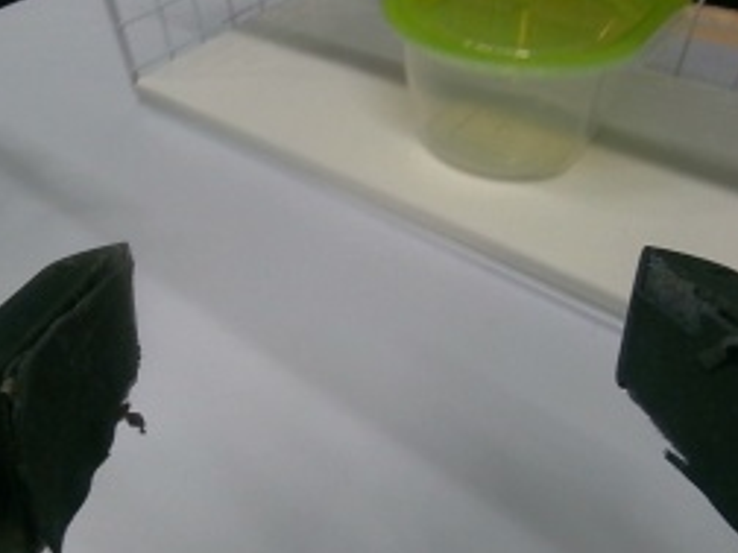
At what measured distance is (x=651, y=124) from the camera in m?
0.294

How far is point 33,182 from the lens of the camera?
11.87 inches

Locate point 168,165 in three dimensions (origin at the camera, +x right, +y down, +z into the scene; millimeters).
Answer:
(-100, -56, 309)

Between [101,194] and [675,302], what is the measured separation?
0.271m

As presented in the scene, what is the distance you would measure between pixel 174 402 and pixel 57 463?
0.494 feet

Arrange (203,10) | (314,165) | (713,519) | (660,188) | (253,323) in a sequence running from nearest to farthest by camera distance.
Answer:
1. (713,519)
2. (253,323)
3. (660,188)
4. (314,165)
5. (203,10)

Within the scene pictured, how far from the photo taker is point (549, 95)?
230 mm

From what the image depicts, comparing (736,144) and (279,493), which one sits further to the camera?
(736,144)

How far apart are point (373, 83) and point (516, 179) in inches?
4.07

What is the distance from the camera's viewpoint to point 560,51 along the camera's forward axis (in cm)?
21.7

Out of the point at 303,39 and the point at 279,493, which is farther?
the point at 303,39

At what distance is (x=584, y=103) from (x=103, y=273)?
20.4 cm

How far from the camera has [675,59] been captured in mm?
333

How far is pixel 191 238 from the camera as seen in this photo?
0.271 m

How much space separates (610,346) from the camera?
22.8 centimetres

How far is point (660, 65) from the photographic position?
0.329 meters

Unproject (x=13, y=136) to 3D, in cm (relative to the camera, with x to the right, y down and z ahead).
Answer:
(-19.7, -7.8, 33.3)

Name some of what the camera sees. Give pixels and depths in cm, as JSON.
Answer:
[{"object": "container", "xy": [528, 59], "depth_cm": 21.4}]
